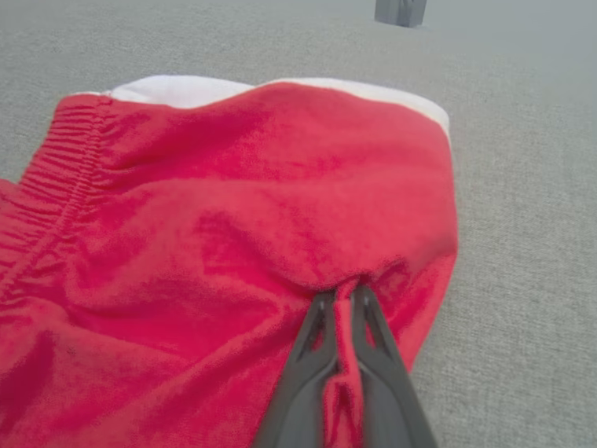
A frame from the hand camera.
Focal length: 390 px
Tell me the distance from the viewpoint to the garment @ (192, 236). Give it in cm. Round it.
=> 13 cm
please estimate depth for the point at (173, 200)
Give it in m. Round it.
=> 0.15 m
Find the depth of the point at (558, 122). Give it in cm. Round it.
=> 22 cm
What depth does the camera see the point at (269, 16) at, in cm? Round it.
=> 32 cm
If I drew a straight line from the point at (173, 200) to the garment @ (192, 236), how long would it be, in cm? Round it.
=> 2 cm
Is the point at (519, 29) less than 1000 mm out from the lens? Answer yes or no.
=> Yes
